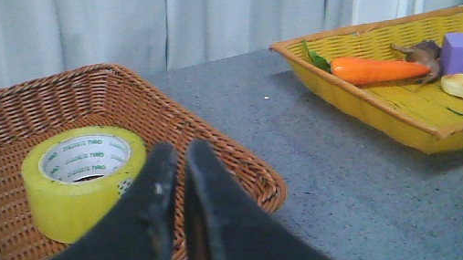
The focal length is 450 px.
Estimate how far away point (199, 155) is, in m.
0.10
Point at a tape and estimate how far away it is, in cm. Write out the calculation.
Pixel: (80, 170)
Endpoints: (33, 217), (121, 128)
Apparent size = sqrt((121 - 33)^2 + (217 - 128)^2) = 125 px
Physical size: about 11.3 cm
Distance = focal length * physical size / apparent size = 450 * 11.3 / 125 = 40.7 cm
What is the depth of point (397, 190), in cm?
45.0
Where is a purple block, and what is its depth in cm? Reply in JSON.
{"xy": [456, 42], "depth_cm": 64.0}
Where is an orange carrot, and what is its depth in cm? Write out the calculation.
Pixel: (356, 71)
Endpoints: (331, 69), (419, 75)
Apparent size = sqrt((419 - 331)^2 + (75 - 69)^2) = 88 px
Physical size: about 12.4 cm
Distance = focal length * physical size / apparent size = 450 * 12.4 / 88 = 63.4 cm
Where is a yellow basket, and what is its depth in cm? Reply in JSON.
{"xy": [413, 127], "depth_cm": 46.0}
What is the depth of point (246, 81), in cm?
70.4
